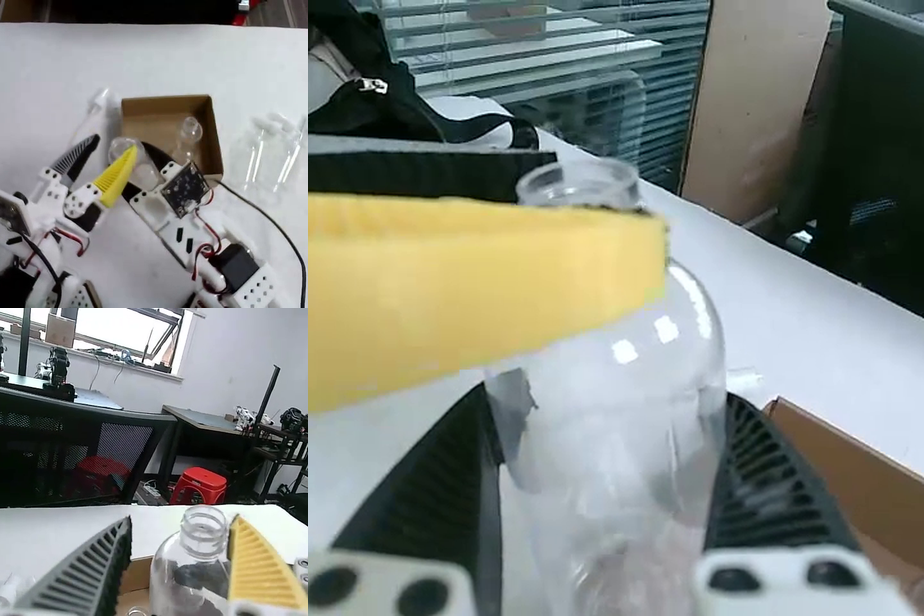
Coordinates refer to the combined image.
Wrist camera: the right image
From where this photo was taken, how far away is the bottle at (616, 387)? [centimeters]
10.5 cm
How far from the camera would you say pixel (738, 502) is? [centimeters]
9.1 cm
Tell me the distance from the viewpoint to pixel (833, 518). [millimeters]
86 mm
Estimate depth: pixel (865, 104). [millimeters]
595 mm
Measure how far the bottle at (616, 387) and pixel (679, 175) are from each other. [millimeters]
1356 mm
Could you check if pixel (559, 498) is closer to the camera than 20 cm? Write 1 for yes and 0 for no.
1
